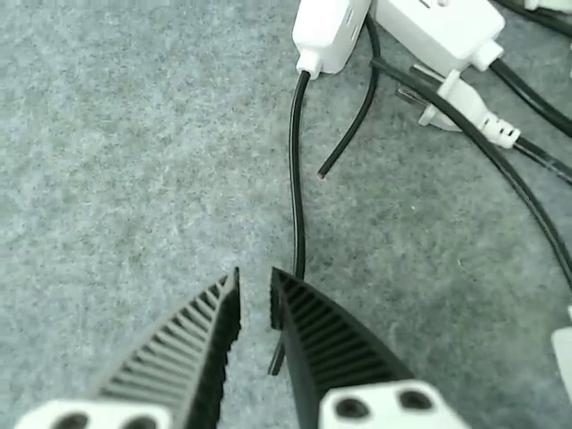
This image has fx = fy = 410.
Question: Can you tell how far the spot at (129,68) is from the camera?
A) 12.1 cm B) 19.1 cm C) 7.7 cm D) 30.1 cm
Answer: B

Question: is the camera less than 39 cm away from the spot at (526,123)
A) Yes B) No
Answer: A

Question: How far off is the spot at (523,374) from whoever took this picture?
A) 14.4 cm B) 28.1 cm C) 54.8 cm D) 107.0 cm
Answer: A

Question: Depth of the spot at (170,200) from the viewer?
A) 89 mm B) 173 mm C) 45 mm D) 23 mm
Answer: B

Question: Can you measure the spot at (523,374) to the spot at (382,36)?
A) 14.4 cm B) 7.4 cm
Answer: A

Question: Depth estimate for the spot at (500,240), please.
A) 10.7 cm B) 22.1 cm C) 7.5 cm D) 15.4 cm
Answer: D

